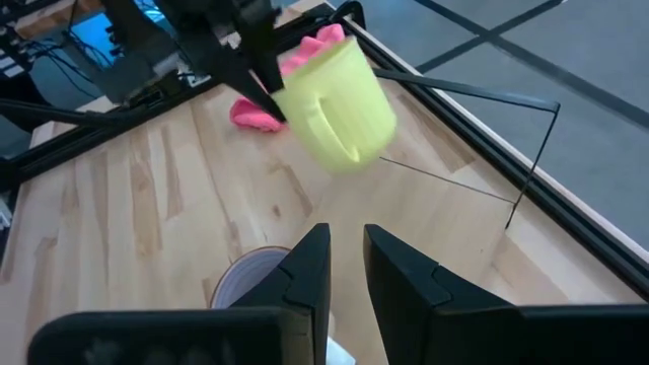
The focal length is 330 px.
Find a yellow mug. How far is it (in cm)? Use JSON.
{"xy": [332, 99], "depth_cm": 24.3}
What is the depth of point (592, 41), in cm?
168.2
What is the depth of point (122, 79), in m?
0.20
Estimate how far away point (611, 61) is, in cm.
157.4
